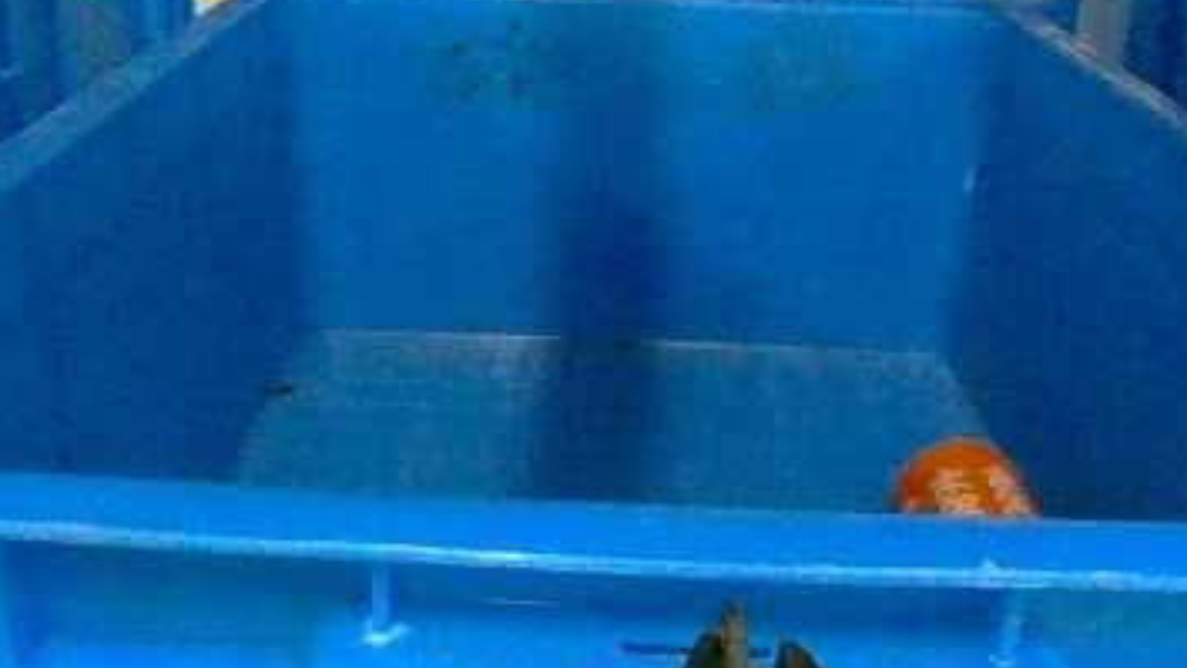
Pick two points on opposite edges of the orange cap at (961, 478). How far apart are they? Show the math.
Physical size: about 3.8 cm
Edge pixels: (896, 478), (1021, 478)
Size in the image = 1021 - 896 = 125 px
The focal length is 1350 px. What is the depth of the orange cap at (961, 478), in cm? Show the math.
Distance = focal length * physical size / size in the image = 1350 * 3.8 / 125 = 41.0 cm
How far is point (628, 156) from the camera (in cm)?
57.4
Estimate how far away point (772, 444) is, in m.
0.53
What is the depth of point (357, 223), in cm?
58.5
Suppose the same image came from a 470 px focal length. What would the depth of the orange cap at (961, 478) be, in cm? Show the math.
Distance = focal length * physical size / size in the image = 470 * 3.8 / 125 = 14.3 cm
